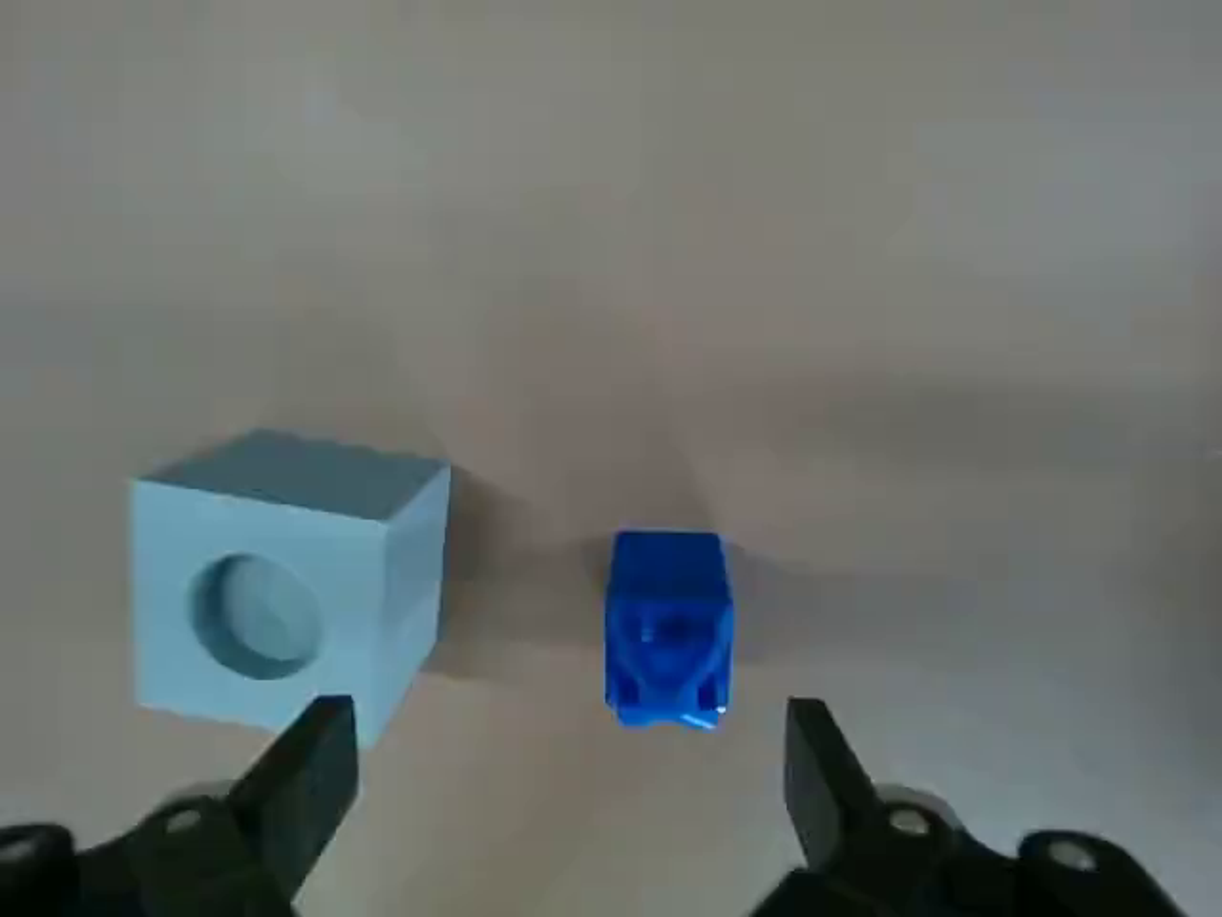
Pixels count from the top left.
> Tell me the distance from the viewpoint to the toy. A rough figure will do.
Around 256 millimetres
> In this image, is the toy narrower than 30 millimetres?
No
